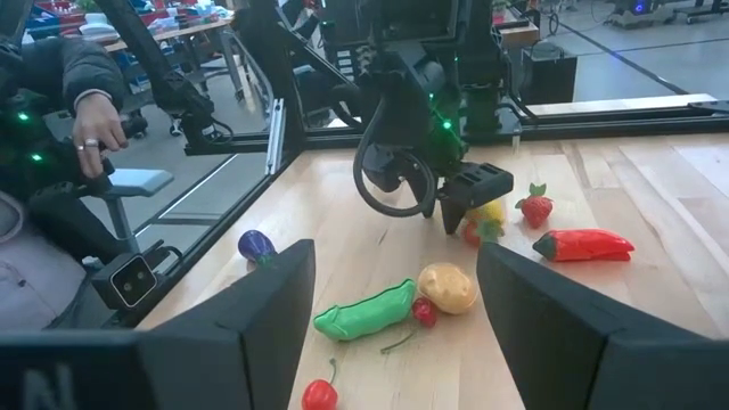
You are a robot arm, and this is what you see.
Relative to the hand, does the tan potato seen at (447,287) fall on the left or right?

right

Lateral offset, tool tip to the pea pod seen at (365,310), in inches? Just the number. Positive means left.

+0.4

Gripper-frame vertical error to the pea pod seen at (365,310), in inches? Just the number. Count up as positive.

-5.7

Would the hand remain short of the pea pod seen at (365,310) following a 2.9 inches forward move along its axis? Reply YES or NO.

YES.

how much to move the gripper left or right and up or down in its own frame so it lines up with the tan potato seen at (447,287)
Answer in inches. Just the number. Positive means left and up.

[-2.4, -5.0]

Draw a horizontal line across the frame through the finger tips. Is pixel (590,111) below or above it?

Above.

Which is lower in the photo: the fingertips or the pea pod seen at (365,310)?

The pea pod seen at (365,310).

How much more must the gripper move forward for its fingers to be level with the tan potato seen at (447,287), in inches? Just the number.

7.0

